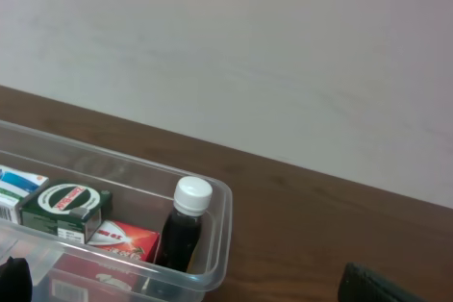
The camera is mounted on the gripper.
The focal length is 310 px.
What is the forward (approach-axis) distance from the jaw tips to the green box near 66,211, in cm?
Estimated 16.5 cm.
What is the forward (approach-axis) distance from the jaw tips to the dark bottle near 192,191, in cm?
Estimated 14.6 cm.
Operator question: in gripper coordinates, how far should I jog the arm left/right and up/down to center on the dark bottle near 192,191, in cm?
Shift 0.5 cm to the right and 4.6 cm down.
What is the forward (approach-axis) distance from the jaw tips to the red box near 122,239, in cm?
Estimated 16.7 cm.
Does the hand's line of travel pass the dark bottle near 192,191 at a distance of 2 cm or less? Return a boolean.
false
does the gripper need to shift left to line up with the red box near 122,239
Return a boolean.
true
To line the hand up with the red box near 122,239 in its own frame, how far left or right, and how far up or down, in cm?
Aligning the claw with the red box near 122,239 in the gripper's frame takes 5.9 cm to the left and 10.7 cm down.
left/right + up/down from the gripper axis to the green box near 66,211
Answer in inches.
The alignment correction needed for the green box near 66,211 in the gripper's own frame is 4.2 in to the left and 3.0 in down.
